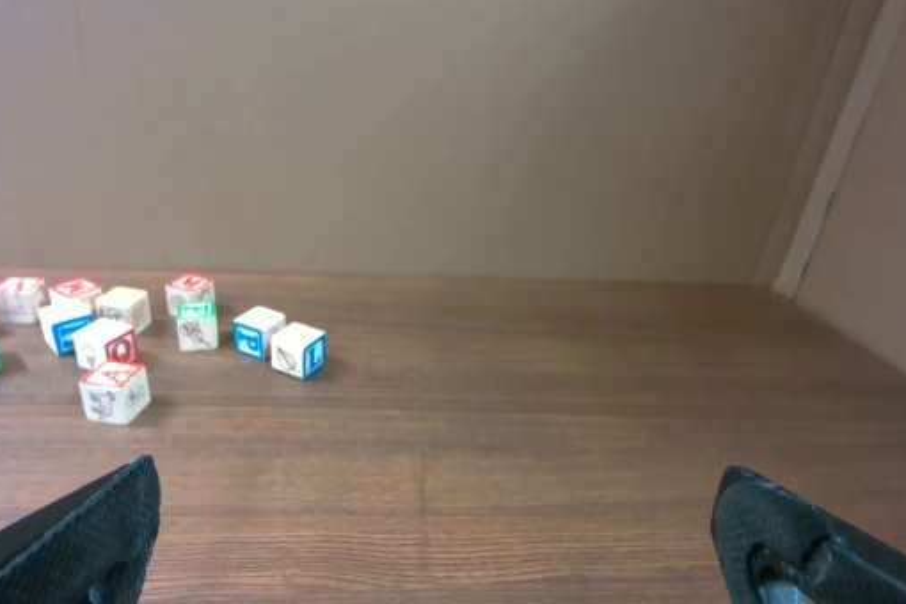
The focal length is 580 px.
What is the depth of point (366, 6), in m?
0.522
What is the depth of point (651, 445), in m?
0.412
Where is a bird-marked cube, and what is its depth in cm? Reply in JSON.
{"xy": [112, 384], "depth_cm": 37.6}
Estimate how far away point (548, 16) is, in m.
0.546
